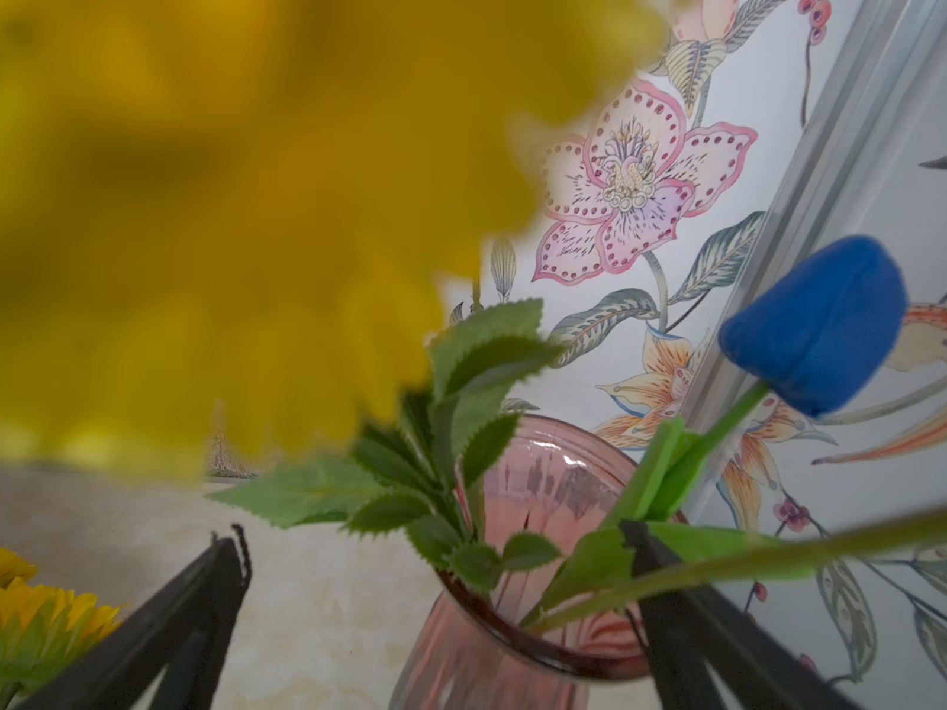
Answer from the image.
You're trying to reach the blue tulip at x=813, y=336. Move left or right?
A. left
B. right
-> B
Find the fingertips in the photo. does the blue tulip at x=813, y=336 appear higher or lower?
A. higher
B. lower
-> A
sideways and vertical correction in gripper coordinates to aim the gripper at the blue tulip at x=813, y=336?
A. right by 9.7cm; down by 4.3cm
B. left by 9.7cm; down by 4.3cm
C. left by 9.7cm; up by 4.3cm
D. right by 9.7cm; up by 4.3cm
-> D
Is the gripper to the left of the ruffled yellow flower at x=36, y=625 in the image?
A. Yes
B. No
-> B
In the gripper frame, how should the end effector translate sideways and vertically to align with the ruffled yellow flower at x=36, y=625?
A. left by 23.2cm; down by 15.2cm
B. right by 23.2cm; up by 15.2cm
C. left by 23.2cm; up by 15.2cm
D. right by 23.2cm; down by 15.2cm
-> A
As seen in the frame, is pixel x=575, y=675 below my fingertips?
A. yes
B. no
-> A
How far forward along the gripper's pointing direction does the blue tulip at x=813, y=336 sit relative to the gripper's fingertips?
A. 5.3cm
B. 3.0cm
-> B
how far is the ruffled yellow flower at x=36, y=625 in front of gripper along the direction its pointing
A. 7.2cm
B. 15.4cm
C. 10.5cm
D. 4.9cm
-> A
